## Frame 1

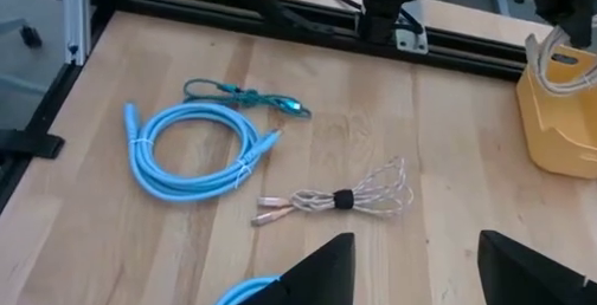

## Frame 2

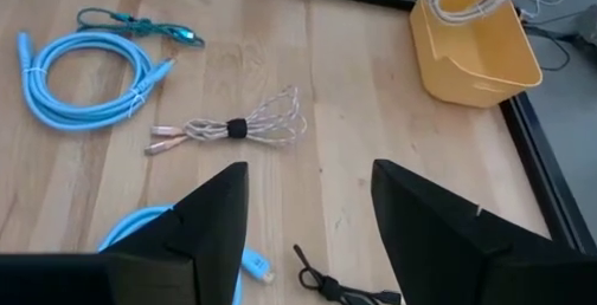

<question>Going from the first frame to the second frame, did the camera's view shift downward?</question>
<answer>yes</answer>
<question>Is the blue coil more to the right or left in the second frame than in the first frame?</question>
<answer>left</answer>
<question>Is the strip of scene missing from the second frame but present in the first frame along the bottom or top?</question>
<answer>top</answer>
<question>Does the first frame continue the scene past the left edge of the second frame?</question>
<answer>yes</answer>
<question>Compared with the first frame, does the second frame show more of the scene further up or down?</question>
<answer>down</answer>
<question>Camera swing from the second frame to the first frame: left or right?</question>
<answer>left</answer>
